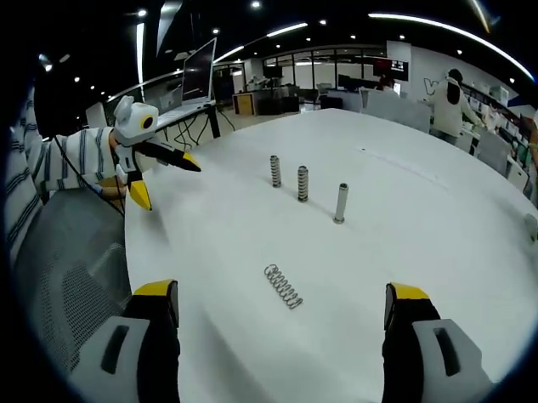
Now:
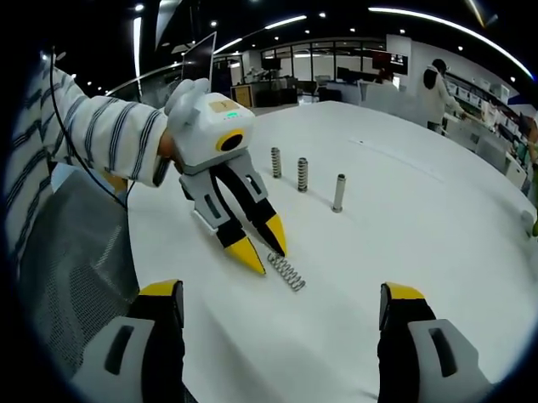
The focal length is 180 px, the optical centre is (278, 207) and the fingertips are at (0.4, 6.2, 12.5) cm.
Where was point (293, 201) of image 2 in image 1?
[293, 212]
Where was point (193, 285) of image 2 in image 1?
[189, 290]
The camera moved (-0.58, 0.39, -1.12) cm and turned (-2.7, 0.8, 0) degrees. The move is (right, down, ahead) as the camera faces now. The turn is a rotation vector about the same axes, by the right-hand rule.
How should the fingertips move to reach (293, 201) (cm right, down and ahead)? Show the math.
Match in image 1: (293, 212)
Lens distortion: small
Without the rotation = (293, 212) rotated by (2.7, -0.8, 0) degrees = (290, 204)
Shift in x = 290 - 293 = -3 px, too small to triangulate
Estimated depth ~ 28.1 cm
Right of the camera = (x - centre x) * depth / focal length = (293 - 278) * 28.1 / 180 = 2.3 cm
Down from the camera = (y - centre y) * depth / focal length = (201 - 207) * 28.1 / 180 = -0.9 cm
From the fingertips = (right, down, depth) - fingertips = (2.3, -0.9, 28.1) - (0.4, 6.2, 12.5) = (1.9, -7.1, 15.6) cm
Between the fingers? no
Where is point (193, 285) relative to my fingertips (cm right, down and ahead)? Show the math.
Match in image 1: (189, 290)
Lens distortion: too large to triangulate
Estimated depth ~ 18.4 cm
Right of the camera ~ -10.1 cm
Down from the camera ~ 9.3 cm
From the fingertips = (right, down, depth) - fingertips = (-10.1, 9.3, 18.4) - (0.4, 6.2, 12.5) = (-10.5, 3.1, 5.9) cm
Between the fingers? no
